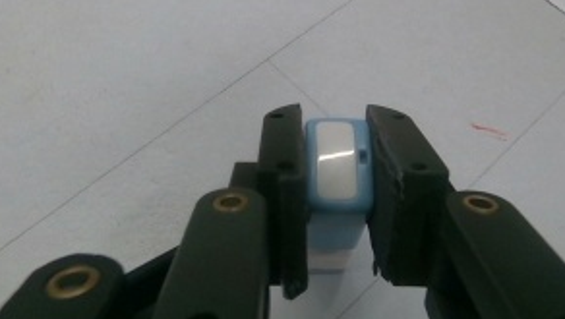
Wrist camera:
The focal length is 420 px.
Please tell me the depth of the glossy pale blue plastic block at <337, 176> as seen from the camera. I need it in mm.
102 mm or so.
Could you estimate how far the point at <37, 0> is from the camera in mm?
194 mm or so.
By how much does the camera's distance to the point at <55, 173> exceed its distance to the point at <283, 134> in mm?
Close to 53 mm.
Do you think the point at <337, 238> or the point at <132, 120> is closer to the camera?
Pretty sure it's the point at <337, 238>.
